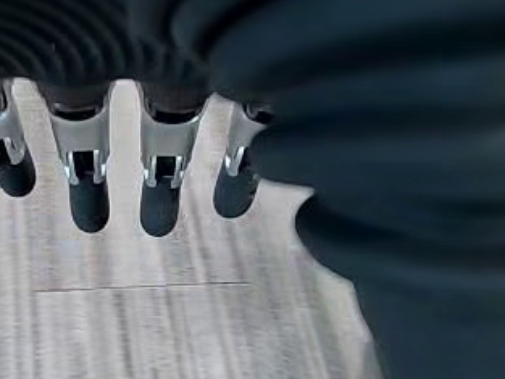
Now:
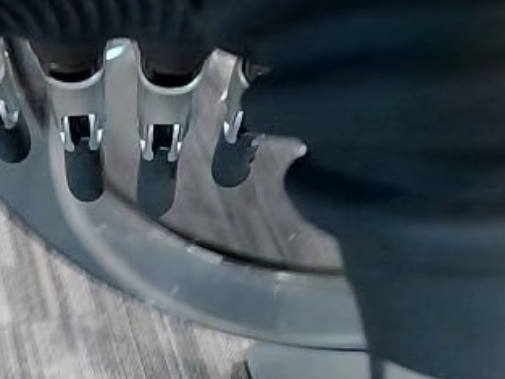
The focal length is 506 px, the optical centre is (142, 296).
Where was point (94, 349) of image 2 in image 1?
[234, 313]
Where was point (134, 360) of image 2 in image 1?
[270, 327]
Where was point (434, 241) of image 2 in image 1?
on the gripper
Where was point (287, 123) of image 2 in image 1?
on the gripper
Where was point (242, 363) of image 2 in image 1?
hidden
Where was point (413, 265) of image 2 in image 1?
on the gripper
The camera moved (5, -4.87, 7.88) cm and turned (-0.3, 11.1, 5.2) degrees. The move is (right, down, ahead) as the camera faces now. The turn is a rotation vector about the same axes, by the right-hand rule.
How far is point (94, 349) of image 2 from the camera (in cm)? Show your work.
Same point in image 1: (234, 313)
Lens distortion: small
Corrected for the turn = (234, 313) rotated by (0.3, -11.1, -5.2) degrees = (136, 306)
Parallax in y = 306 − 349 = -43 px
Pixels from centre = 306 − 296 = 10 px
Depth = (focal length × move down − pixels from centre × move ahead) ÷ parallax = (506 × (-4.87) − 10 × 7.88) ÷ (-43) = (-2464.22 − 78.8) ÷ (-43) = -2543.02 ÷ (-43) = 59.1 cm
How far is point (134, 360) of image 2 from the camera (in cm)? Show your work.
Same point in image 1: (270, 327)
Lens distortion: small
Corrected for the turn = (270, 327) rotated by (0.3, -11.1, -5.2) degrees = (172, 316)
Parallax in y = 316 − 360 = -44 px
Pixels from centre = 316 − 296 = 20 px
Depth = (focal length × move down − pixels from centre × move ahead) ÷ parallax = (506 × (-4.87) − 20 × 7.88) ÷ (-44) = (-2464.22 − 157.6) ÷ (-44) = -2621.82 ÷ (-44) = 59.6 cm
